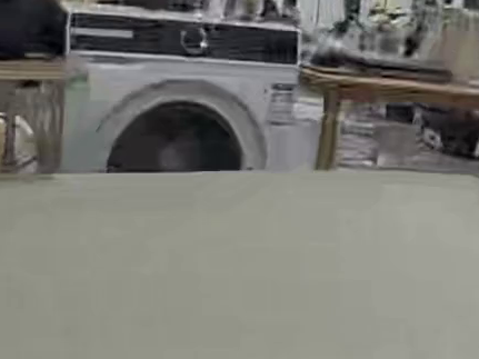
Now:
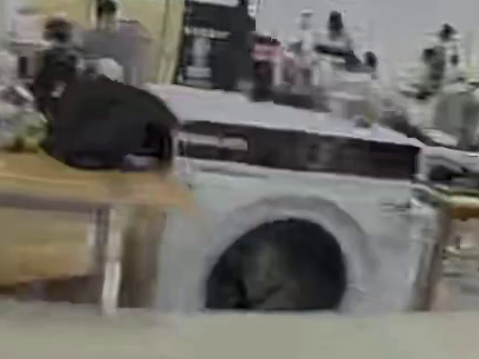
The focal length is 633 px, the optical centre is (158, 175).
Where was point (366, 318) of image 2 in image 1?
[247, 174]
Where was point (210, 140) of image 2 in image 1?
[99, 32]
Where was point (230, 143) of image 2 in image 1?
[117, 34]
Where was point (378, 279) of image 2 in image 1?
[271, 159]
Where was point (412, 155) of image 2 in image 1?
[292, 41]
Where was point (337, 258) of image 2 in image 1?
[231, 142]
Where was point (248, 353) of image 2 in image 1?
[132, 195]
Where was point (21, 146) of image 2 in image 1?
out of view
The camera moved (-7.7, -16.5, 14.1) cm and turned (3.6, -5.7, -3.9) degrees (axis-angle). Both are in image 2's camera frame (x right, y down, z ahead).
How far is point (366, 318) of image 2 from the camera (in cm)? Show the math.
Same point in image 1: (247, 174)
Lens distortion: too large to triangulate
Estimated depth ≈ 109.2 cm
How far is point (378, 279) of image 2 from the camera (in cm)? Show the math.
Same point in image 1: (271, 159)
Lens distortion: too large to triangulate
Estimated depth ≈ 143.9 cm
